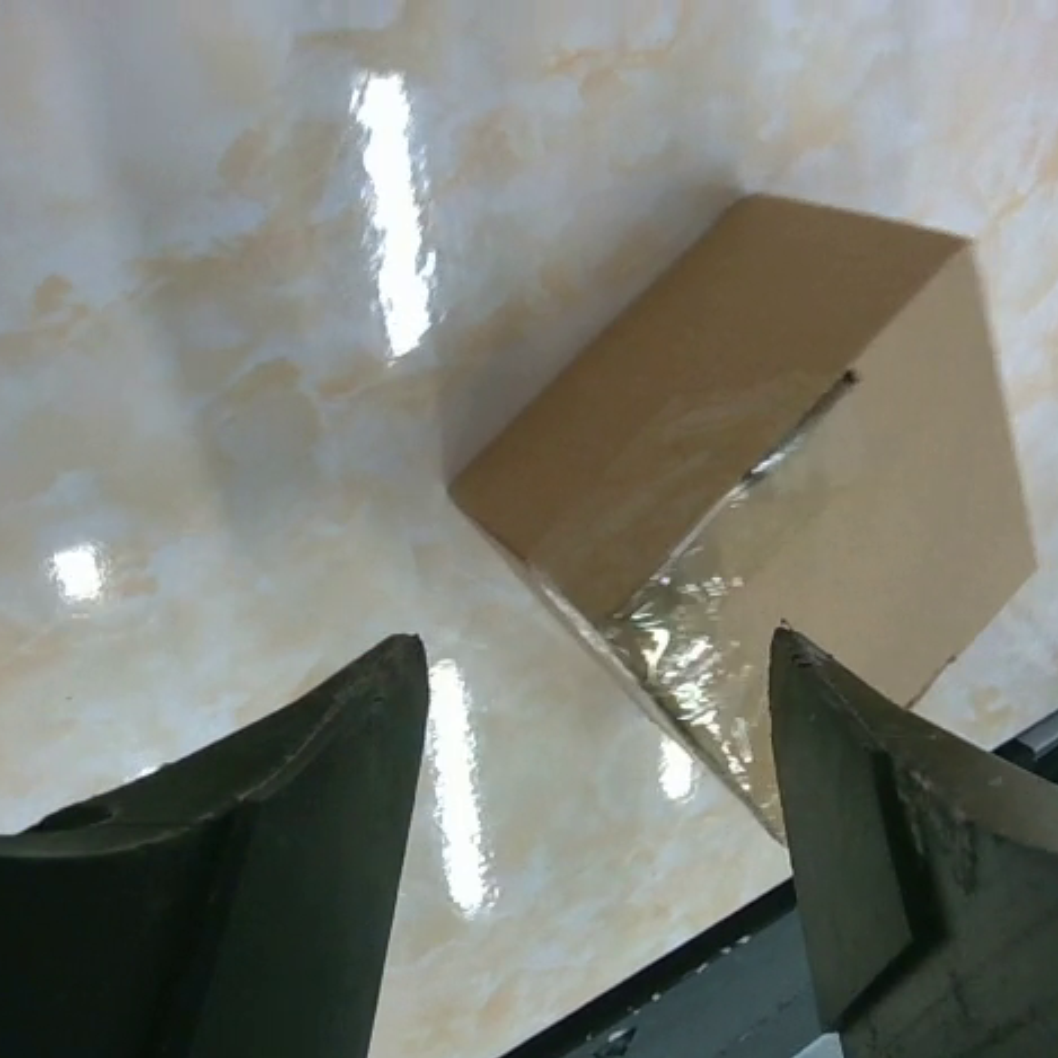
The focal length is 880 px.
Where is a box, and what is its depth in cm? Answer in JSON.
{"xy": [774, 445], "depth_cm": 15.7}
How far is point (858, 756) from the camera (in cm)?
9.6
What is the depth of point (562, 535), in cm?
16.8
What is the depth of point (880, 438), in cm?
17.2
